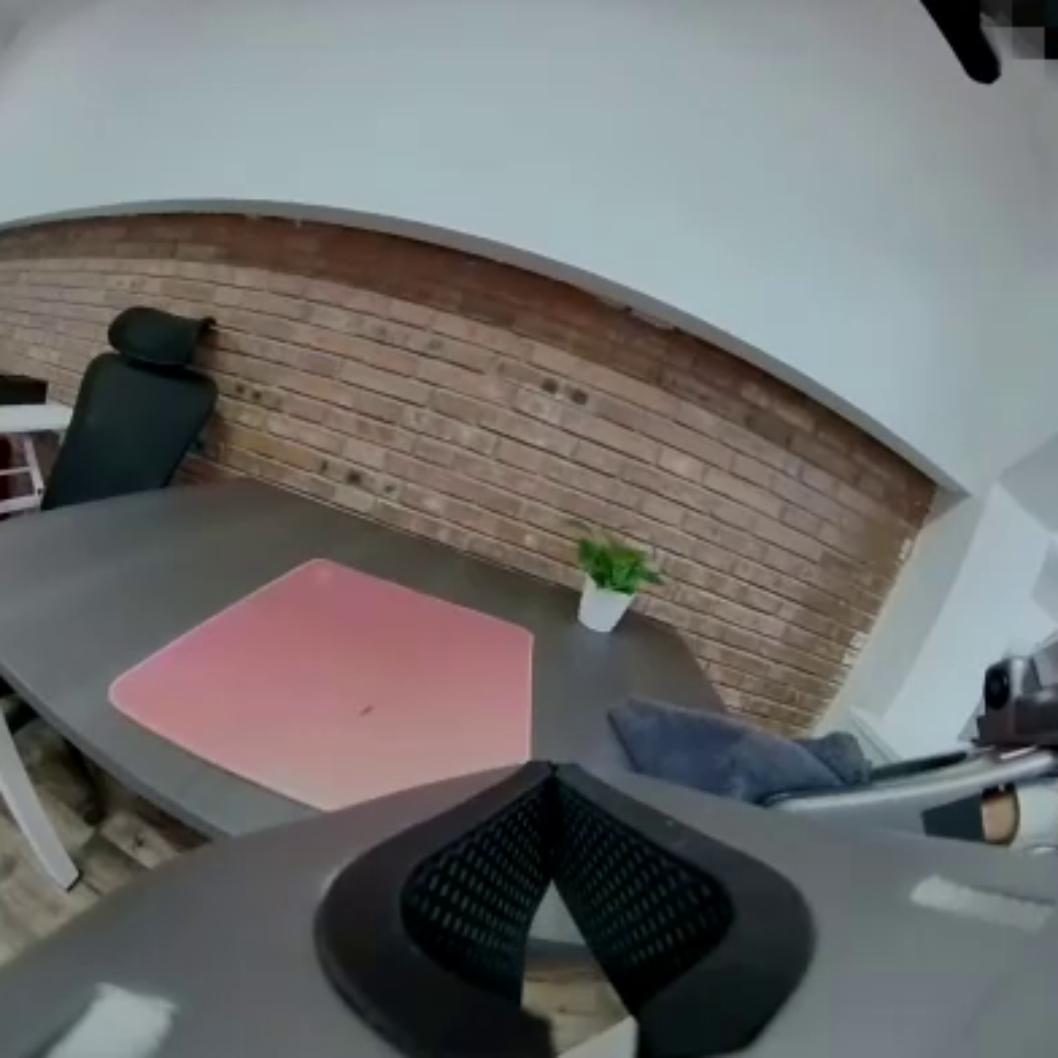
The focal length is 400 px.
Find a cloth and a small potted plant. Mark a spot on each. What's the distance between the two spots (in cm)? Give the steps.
Cloth: pixel (713, 754), depth: about 14.6 cm
Small potted plant: pixel (616, 570), depth: about 81.1 cm
Gap in the image plane: about 9.9 cm
Depth gap = 81.1 - 14.6 = 66.5 cm
Total distance = sqrt(gap in the image plane^2 + depth gap^2) = sqrt(9.9^2 + 66.5^2) = 67.2 cm
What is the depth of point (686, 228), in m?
0.665
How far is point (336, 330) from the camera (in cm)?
83.7
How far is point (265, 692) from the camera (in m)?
0.348
